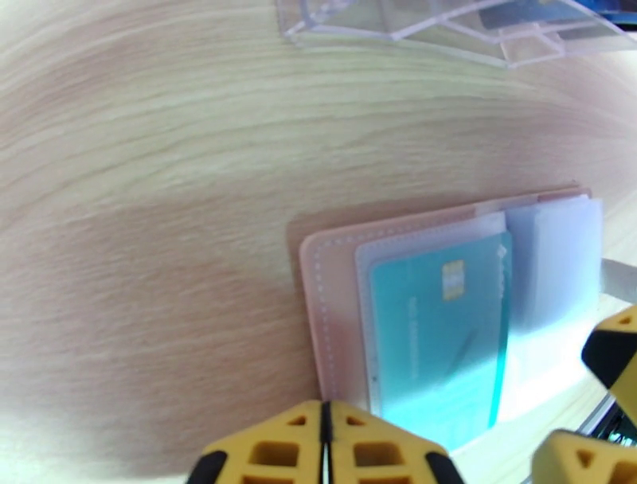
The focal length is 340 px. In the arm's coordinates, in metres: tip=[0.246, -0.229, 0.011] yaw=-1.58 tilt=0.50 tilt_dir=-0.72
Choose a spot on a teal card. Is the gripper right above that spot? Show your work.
Teal card: at (439, 334)
Spot straight below the gripper: (320, 402)
Gap right in the image ≈ 0.035 m
Gap up in the image ≈ 0.021 m
Image right, in the arm's axes = (cos(yaw), sin(yaw)) = (cos(-1.58), sin(-1.58)) = (-0.009, -1.000)
Image up, in the arm's axes = (-sin(yaw), cos(yaw)) = (1.000, -0.009)
Move = gap right * image right + gap up * image up = 0.035 * (-0.009, -1.000) + 0.021 * (1.000, -0.009) = (0.021, -0.035) m
Goal = tip + move = (0.246, -0.229) + (0.021, -0.035) = (0.267, -0.264) m
Length of the move = sqrt(0.021^2 + (-0.035)^2) = 0.041 m
Lined up (within 0.02 m)? 0.041 >= 0.02, so no
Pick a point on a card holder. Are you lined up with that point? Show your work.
Card holder: at (335, 318)
Spot straight below the gripper: (320, 402)
Gap right in the image ≈ 0.002 m
Gap up in the image ≈ 0.029 m
Image right, in the arm's axes = (cos(yaw), sin(yaw)) = (cos(-1.58), sin(-1.58)) = (-0.009, -1.000)
Image up, in the arm's axes = (-sin(yaw), cos(yaw)) = (1.000, -0.009)
Move = gap right * image right + gap up * image up = 0.002 * (-0.009, -1.000) + 0.029 * (1.000, -0.009) = (0.029, -0.002) m
Goal = tip + move = (0.246, -0.229) + (0.029, -0.002) = (0.275, -0.231) m
Length of the move = sqrt(0.029^2 + (-0.002)^2) = 0.029 m
Lined up (within 0.02 m)? 0.029 >= 0.02, so no
